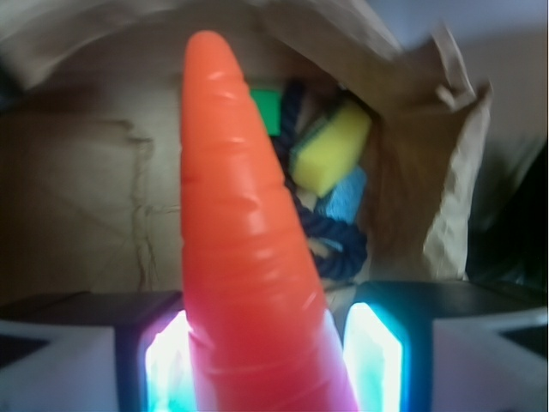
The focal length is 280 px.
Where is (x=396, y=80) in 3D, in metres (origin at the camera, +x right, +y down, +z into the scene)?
(0.066, -0.063, 0.133)

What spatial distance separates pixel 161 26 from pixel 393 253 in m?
0.19

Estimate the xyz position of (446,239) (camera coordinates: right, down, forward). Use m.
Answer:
(0.098, 0.015, 0.145)

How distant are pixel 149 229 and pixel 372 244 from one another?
16.0 cm

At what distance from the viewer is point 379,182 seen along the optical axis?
0.686 feet

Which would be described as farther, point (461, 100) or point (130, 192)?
point (130, 192)

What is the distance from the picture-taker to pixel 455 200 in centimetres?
13.7

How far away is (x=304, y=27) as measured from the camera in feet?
0.41

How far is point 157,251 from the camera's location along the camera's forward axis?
174 mm

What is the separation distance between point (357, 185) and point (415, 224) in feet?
0.18

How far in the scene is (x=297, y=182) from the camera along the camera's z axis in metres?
0.19

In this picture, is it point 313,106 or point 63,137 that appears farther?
point 313,106

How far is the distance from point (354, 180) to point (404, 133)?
0.169 feet

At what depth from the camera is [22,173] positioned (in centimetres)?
13.7

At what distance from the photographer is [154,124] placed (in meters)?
0.16

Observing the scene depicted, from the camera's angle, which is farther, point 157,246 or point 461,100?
point 157,246

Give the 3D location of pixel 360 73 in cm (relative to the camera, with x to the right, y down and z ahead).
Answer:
(5.1, -7.0, 14.2)

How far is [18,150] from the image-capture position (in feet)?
0.44

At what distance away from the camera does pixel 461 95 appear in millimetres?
116

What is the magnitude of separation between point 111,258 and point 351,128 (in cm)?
16.8
